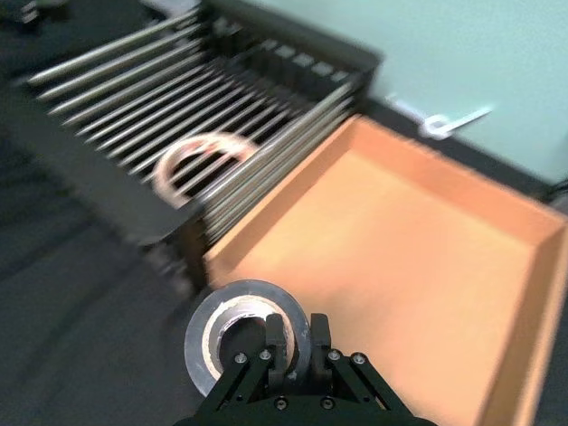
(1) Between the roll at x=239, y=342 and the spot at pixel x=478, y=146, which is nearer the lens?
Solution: The roll at x=239, y=342
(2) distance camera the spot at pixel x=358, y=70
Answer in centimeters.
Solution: About 30.9 centimeters
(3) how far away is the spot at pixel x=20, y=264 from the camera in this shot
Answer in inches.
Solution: About 10.4 inches
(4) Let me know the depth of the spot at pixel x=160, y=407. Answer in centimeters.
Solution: About 21.0 centimeters
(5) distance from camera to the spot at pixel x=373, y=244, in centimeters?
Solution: About 29.2 centimeters
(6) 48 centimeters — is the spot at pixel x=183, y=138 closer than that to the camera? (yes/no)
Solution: Yes
